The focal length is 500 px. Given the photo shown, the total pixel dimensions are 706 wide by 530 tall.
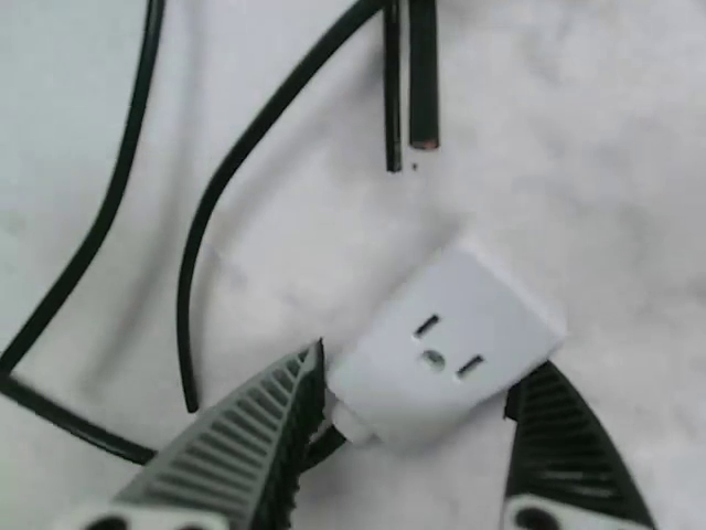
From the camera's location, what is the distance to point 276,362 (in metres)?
0.121

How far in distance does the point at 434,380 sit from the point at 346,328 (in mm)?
23

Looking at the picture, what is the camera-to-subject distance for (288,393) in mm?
109

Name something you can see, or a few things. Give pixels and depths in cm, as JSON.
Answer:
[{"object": "white outlet socket", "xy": [453, 331], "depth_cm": 10.7}]

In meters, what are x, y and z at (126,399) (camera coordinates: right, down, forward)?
(-0.058, 0.037, 0.134)

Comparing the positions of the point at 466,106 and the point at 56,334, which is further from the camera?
the point at 56,334

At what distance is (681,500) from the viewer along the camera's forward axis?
0.399 ft

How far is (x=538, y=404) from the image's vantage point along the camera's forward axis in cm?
10.2

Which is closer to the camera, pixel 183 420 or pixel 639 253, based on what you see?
pixel 639 253

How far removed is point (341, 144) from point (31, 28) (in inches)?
2.85

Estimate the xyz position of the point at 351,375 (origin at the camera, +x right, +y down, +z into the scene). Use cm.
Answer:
(0.2, 2.7, 11.6)

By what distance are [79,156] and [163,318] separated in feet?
0.140

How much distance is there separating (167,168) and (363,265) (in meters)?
0.050

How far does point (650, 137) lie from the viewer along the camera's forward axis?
0.324 ft

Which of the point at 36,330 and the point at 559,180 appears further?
the point at 36,330

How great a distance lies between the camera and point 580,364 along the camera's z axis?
11.5 centimetres

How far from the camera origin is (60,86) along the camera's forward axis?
113mm

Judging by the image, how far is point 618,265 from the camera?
0.107 metres
